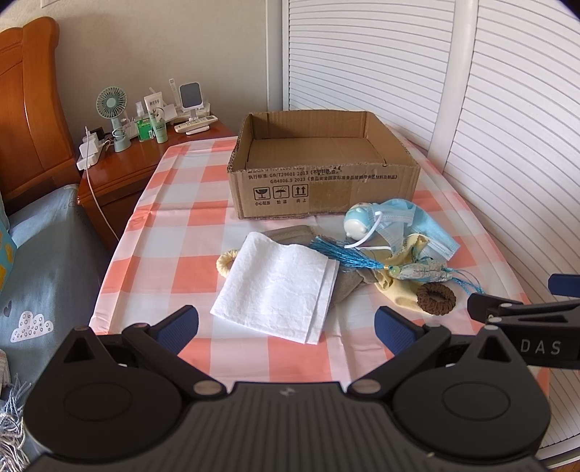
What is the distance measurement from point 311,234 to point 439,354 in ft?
0.840

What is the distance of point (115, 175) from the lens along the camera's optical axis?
1.961 feet

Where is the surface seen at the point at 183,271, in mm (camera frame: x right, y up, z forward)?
(-125, -35, 310)

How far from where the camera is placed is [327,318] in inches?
10.28

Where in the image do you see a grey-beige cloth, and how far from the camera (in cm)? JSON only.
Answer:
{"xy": [347, 286], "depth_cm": 27.1}

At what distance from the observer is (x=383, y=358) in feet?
0.750

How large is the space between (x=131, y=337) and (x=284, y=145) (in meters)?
0.489

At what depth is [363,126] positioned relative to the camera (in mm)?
519

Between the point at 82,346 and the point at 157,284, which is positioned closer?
the point at 82,346

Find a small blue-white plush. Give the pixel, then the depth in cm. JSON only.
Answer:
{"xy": [358, 219], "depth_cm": 31.3}

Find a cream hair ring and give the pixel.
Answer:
(227, 263)

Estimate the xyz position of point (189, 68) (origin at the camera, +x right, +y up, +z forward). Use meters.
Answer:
(-0.369, 0.655, 0.816)

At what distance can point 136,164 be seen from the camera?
62.6 cm

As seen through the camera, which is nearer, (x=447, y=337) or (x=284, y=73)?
(x=447, y=337)

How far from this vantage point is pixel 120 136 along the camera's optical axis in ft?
2.241

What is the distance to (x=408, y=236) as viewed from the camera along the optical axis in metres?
0.304

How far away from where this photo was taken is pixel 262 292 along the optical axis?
26.9 centimetres

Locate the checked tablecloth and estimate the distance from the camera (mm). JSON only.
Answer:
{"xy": [174, 261], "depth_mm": 321}

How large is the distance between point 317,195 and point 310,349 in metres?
0.193

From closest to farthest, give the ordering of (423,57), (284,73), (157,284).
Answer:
(157,284), (423,57), (284,73)

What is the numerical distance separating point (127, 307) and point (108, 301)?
0.033 m
